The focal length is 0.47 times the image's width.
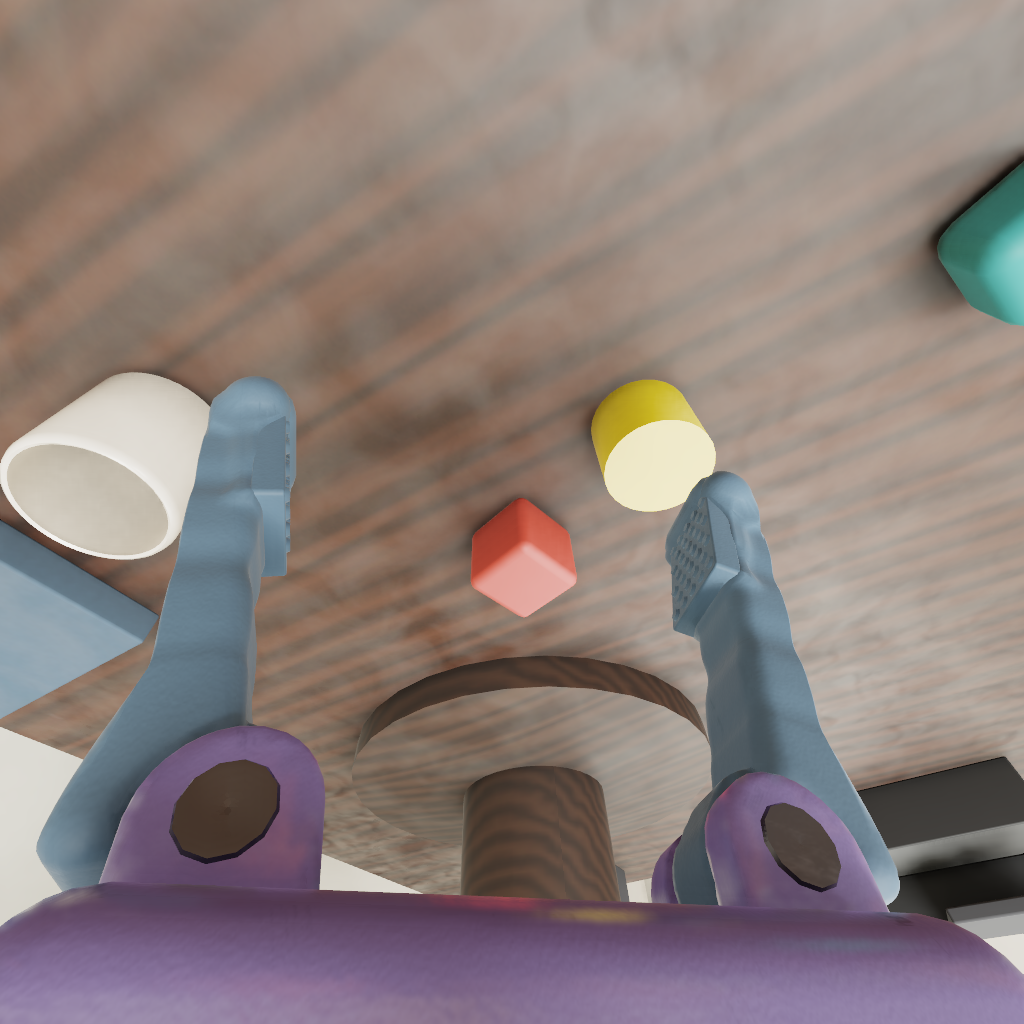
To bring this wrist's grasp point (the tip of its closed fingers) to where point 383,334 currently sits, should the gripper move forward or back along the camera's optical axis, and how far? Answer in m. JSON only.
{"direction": "forward", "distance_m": 0.084}

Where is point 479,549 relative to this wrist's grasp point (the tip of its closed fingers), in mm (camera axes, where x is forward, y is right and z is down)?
(138, -14, 30)

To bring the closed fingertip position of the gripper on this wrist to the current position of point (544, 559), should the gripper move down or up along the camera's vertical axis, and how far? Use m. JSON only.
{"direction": "down", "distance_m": 0.034}

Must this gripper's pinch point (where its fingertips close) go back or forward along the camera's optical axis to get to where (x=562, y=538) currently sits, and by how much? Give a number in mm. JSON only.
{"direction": "forward", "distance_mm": 143}

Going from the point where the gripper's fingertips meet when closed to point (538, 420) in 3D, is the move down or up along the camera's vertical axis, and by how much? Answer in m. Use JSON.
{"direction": "up", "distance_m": 0.034}

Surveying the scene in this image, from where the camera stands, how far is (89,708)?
1.294 ft

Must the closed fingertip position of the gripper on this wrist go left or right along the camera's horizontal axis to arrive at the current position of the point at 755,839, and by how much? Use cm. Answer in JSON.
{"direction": "right", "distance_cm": 3.2}

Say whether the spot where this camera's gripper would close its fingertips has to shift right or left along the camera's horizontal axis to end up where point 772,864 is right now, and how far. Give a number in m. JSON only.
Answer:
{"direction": "right", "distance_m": 0.033}

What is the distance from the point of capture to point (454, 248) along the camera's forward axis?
0.200 meters

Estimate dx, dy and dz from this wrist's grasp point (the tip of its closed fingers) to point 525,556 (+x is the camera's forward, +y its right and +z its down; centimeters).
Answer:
(11.2, 1.0, 3.2)

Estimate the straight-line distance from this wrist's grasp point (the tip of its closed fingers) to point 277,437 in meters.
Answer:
0.055

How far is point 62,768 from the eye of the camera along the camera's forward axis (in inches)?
25.50

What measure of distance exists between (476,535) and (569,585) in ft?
0.196

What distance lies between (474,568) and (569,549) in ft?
0.172

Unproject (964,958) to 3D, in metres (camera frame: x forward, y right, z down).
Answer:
(0.044, 0.039, 0.039)

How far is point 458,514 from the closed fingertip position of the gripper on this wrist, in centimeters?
15.1

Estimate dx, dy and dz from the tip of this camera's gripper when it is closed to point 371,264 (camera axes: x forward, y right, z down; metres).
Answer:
(0.067, -0.052, -0.088)

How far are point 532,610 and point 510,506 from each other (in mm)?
57

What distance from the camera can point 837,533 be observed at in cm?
30.2

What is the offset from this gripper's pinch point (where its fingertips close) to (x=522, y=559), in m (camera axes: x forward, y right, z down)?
(0.114, 0.008, 0.034)
